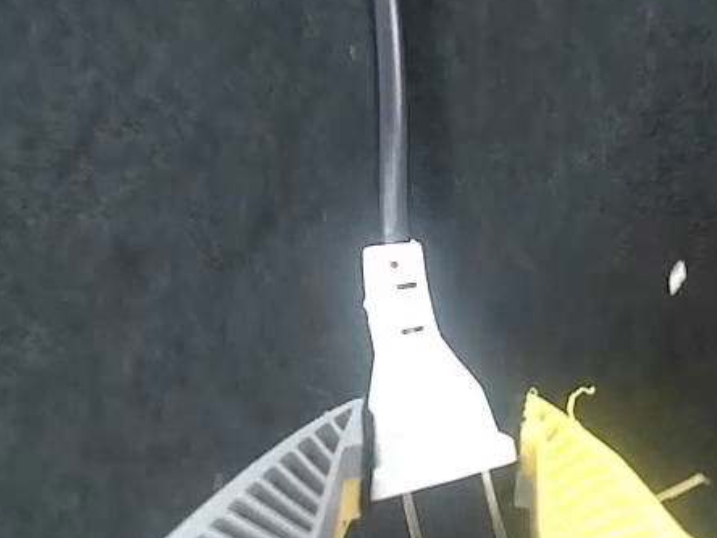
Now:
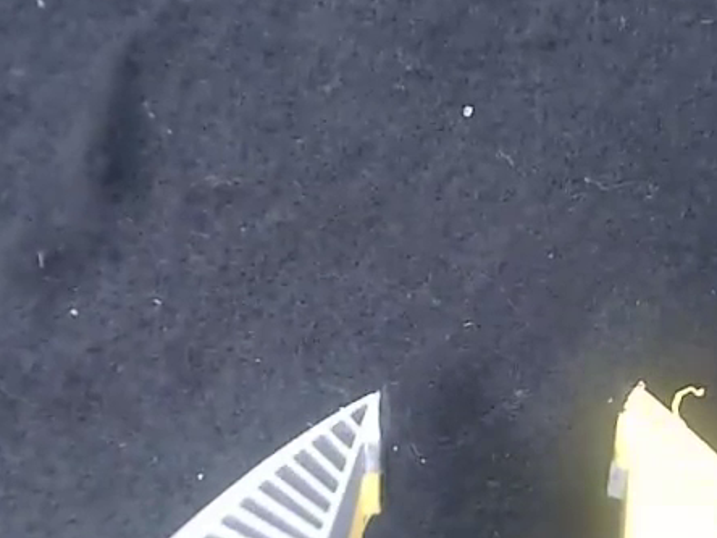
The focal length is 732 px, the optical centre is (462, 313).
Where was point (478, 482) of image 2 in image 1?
out of view
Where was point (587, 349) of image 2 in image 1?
out of view
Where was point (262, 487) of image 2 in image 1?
on the gripper
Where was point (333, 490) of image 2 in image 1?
on the gripper
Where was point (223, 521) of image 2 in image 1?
on the gripper
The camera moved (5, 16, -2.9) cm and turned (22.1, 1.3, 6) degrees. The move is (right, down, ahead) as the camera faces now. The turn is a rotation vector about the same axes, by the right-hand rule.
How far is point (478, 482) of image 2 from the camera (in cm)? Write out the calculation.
In image 1: out of view, so can't triangulate
Depth ~ 14.1 cm
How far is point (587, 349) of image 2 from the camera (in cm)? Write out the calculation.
In image 1: out of view, so can't triangulate
Depth ~ 14.2 cm
